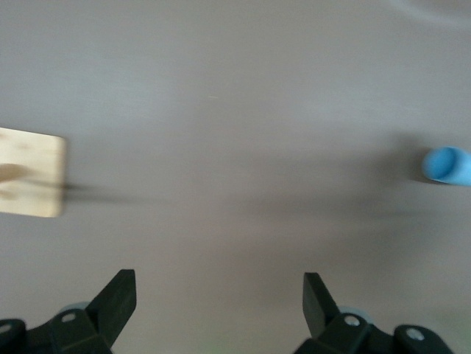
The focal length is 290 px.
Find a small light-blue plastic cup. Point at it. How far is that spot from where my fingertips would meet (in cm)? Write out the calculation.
Where the fingertips would meet: pixel (219, 288), depth ≈ 16.4 cm
Small light-blue plastic cup: pixel (447, 164), depth ≈ 61.6 cm
Ahead = object depth - fingertip depth = 61.6 - 16.4 = 45.2 cm
Right of the fingertips ≈ 46.6 cm
Down from the fingertips ≈ -9.7 cm
Distance = √(ahead² + right² + down²) = √(45.2² + 46.6² + (-9.7)²) = 65.6 cm
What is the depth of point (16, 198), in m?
0.544
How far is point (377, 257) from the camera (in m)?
0.677
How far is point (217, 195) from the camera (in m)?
0.602
